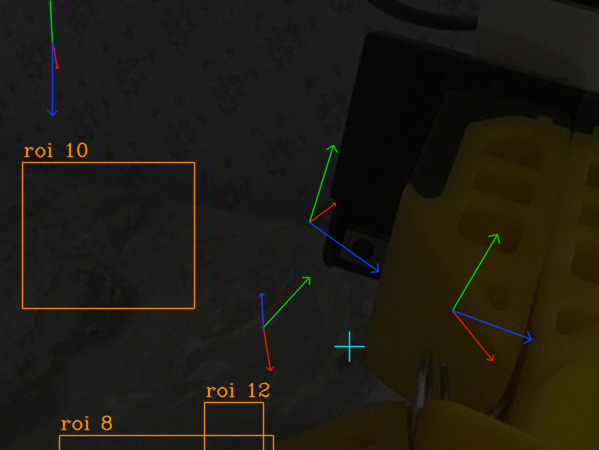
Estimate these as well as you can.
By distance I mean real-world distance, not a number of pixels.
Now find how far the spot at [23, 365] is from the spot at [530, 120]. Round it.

It comes to 51 centimeters.

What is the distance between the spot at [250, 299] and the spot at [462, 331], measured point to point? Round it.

roughly 55 centimeters

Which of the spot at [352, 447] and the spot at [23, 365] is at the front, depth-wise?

The spot at [352, 447] sits closer.

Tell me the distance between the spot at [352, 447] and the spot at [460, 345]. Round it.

I'd say 3 centimeters.

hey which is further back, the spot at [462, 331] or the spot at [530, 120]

The spot at [530, 120].

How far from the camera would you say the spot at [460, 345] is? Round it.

Close to 11 centimeters.

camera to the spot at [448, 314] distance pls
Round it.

I'd say 11 centimeters.

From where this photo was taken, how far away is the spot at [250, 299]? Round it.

It's roughly 66 centimeters from the lens.

